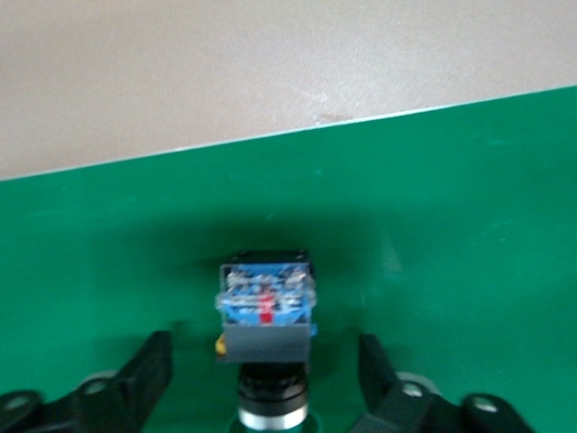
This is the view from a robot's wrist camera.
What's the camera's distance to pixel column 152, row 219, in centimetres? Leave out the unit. 15.2
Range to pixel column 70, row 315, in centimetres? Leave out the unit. 16.1
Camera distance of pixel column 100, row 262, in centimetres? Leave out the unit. 15.7
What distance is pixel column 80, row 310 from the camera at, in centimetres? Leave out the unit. 16.1
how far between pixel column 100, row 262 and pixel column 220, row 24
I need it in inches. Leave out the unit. 5.9
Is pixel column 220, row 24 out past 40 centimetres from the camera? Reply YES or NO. NO
